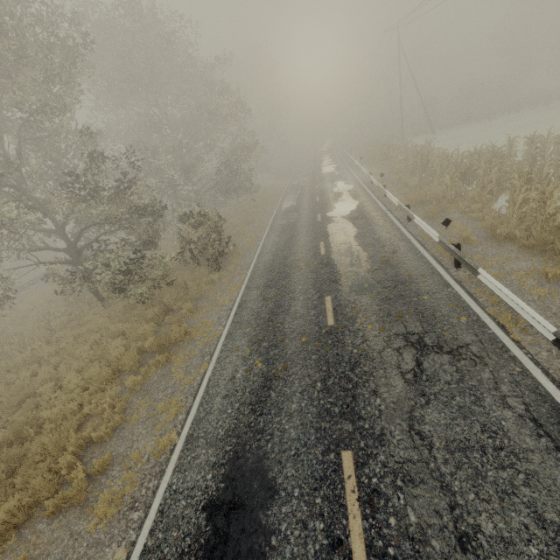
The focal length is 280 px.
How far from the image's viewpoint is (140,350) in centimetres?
1064

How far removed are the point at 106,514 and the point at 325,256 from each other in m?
10.2

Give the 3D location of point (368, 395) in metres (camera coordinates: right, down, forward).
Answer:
(1.81, 2.34, 5.69)

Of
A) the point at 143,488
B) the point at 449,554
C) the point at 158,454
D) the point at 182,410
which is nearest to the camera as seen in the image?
the point at 449,554

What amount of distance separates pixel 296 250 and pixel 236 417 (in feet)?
29.5

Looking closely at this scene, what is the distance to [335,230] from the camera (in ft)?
47.8

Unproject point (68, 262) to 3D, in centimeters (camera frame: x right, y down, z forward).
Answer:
(-1065, -86, 1411)

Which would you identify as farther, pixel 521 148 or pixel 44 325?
pixel 521 148

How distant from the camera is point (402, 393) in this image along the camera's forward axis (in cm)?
551

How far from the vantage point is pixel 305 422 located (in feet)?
18.4

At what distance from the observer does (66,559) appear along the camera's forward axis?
197 inches

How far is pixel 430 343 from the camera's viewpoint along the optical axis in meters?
6.41

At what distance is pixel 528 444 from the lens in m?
4.23

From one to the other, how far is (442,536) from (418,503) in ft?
1.33

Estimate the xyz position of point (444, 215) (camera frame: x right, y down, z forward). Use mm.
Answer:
(7529, -2936, 12781)

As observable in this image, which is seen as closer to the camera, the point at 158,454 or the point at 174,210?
the point at 158,454

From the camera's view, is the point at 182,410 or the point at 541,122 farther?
the point at 541,122

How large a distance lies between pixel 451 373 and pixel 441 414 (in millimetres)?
1015

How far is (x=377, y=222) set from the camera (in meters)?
14.0

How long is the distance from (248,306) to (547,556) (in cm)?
872

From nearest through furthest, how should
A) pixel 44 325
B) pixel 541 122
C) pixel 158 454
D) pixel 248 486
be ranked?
pixel 248 486, pixel 158 454, pixel 44 325, pixel 541 122

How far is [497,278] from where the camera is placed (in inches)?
315
